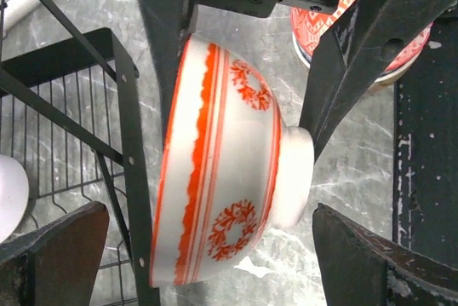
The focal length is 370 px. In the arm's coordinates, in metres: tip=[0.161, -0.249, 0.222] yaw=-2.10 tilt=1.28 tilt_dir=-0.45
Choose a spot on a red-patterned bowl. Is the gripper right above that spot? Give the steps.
Red-patterned bowl: at (311, 23)
Spot straight below the gripper: (208, 209)
Gap right in the image ≈ 0.052 m
Gap up in the image ≈ 0.192 m
Image right, in the arm's axes = (cos(yaw), sin(yaw)) = (cos(-2.10), sin(-2.10)) = (-0.505, -0.863)
Image up, in the arm's axes = (-sin(yaw), cos(yaw)) = (0.863, -0.505)
Move = gap right × image right + gap up × image up = 0.052 × (-0.505, -0.863) + 0.192 × (0.863, -0.505) = (0.139, -0.142) m
Goal = tip + move = (0.161, -0.249) + (0.139, -0.142) = (0.300, -0.391) m
Distance to move = √(0.139² + (-0.142)²) = 0.199 m
Lined up (within 0.02 m)? 0.199 ≥ 0.02, so no
